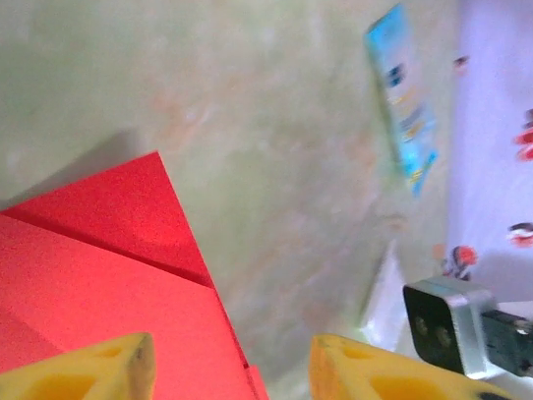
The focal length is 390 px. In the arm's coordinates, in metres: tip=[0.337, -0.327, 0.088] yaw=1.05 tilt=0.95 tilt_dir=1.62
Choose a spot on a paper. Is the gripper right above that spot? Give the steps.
Paper: pixel (99, 266)
Going straight down, the gripper lands at: (89, 280)
Error right in the picture: about 0.003 m
Error up in the picture: about 0.004 m
Picture right, in the arm's axes = (cos(yaw), sin(yaw)) = (cos(1.05), sin(1.05)) = (0.498, 0.867)
Picture up, in the arm's axes = (-sin(yaw), cos(yaw)) = (-0.867, 0.498)
Move = error right * picture right + error up * picture up = 0.003 * (0.498, 0.867) + 0.004 * (-0.867, 0.498) = (-0.002, 0.005) m
Target = tip + move = (0.337, -0.327) + (-0.002, 0.005) = (0.335, -0.322) m
Length of the move = sqrt((-0.002)^2 + 0.005^2) = 0.005 m
Lined up (within 0.02 m)? 0.005 < 0.02, so yes
